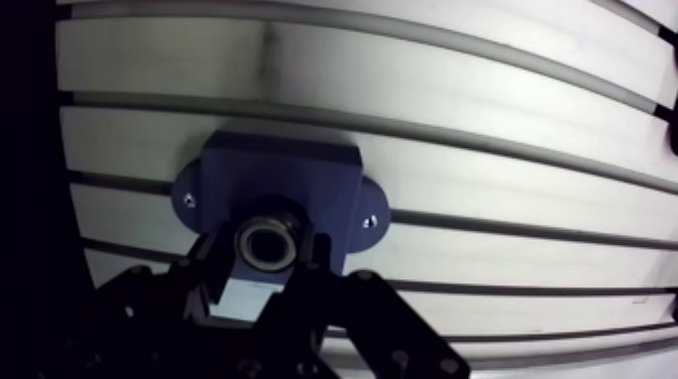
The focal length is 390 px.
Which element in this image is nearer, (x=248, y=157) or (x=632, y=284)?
(x=248, y=157)

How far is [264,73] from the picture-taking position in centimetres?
17.7

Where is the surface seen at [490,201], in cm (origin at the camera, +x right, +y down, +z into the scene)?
(9.0, 0.1, 21.2)

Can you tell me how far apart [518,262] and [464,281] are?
1.54 inches

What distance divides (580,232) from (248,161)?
0.739 feet

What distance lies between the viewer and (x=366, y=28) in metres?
0.173

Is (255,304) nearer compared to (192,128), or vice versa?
(192,128)

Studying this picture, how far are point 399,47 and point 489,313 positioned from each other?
19.5cm

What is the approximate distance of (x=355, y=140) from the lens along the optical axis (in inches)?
7.67

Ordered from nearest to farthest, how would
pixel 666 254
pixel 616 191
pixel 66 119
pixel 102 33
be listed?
pixel 102 33
pixel 66 119
pixel 616 191
pixel 666 254

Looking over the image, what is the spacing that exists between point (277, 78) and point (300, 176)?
0.049 metres

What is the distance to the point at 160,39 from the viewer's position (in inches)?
6.54

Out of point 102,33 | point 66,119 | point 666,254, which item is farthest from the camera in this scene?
point 666,254

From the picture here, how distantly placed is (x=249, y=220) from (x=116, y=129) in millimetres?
97

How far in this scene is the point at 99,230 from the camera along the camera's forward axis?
218 millimetres

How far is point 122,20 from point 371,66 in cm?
13.0

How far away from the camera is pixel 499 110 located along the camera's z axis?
0.187m

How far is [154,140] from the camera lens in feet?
0.629

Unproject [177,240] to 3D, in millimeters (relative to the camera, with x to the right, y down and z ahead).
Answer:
(-97, 25, 222)

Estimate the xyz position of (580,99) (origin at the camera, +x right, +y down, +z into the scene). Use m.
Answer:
(0.140, -0.057, 0.182)

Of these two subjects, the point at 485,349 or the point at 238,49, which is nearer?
the point at 238,49

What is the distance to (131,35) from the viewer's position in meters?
0.164

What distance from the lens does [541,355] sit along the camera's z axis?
28.8cm
